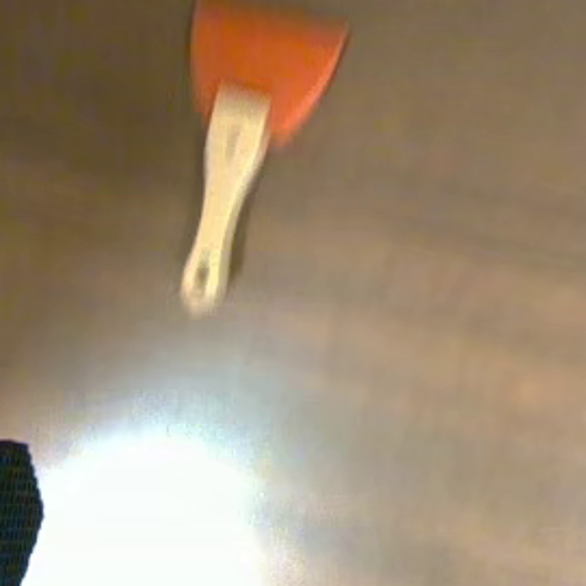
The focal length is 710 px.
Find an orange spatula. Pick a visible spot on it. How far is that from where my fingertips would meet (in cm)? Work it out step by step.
Where the fingertips would meet: at (368, 475), depth ≈ 9.5 cm
Orange spatula: at (267, 52), depth ≈ 42.1 cm
Forward = object depth − fingertip depth = 42.1 − 9.5 = 32.6 cm
Right of the fingertips ≈ -6.4 cm
Down from the fingertips ≈ -13.8 cm
Total distance = √(forward² + right² + down²) = √(32.6² + (-6.4)² + (-13.8)²) = 36.0 cm
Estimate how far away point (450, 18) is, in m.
0.401
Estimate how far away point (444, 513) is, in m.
0.425
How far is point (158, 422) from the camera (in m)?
0.468
